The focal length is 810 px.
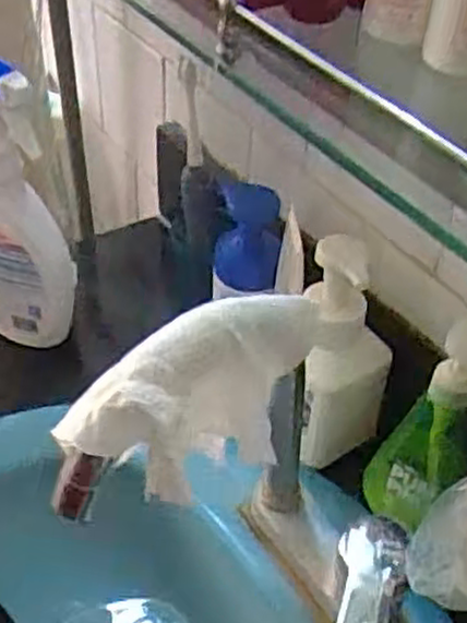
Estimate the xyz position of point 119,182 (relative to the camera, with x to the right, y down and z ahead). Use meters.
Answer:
(-0.139, -0.153, 1.001)

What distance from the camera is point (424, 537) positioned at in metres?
0.37

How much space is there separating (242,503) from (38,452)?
0.552 ft

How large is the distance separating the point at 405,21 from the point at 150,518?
0.38 meters

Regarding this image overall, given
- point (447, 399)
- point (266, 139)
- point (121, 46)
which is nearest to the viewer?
point (447, 399)

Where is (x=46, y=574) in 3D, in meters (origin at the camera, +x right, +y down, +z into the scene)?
(-0.150, 0.211, 0.629)

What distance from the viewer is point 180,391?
1.262 ft

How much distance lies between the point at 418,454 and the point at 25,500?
0.996 ft

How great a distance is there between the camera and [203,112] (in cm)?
77.5

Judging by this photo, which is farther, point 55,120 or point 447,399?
point 55,120

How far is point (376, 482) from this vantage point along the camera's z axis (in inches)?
22.04

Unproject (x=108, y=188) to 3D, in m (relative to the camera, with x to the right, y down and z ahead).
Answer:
(-0.154, -0.149, 1.016)

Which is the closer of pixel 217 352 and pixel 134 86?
pixel 217 352

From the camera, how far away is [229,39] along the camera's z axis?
0.44m

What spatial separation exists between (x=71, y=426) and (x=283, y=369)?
127 mm

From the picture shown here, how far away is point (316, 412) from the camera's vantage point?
588mm

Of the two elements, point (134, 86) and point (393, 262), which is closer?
point (393, 262)

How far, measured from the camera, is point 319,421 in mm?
600

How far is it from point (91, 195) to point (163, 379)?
706mm

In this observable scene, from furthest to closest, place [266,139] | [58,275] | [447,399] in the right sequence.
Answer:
1. [266,139]
2. [58,275]
3. [447,399]

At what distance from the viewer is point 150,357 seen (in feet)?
1.20

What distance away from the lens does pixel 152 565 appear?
61.1 cm

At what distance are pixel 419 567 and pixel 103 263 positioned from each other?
54.9 cm
